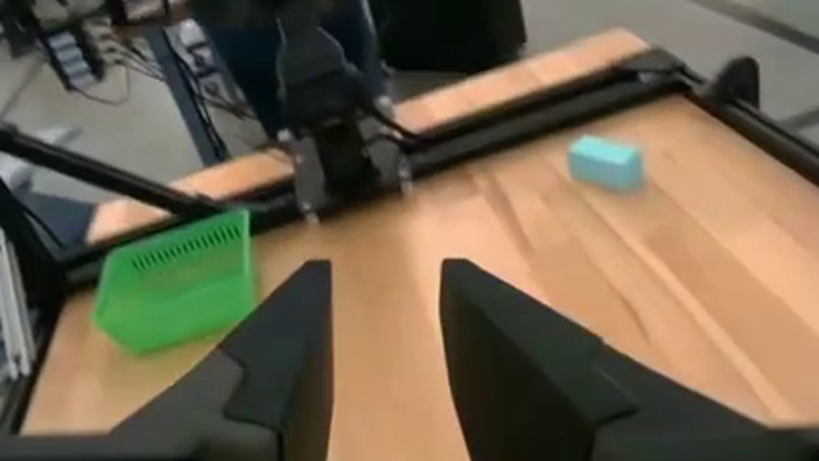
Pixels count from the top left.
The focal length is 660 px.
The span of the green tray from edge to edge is fifteen centimetres.
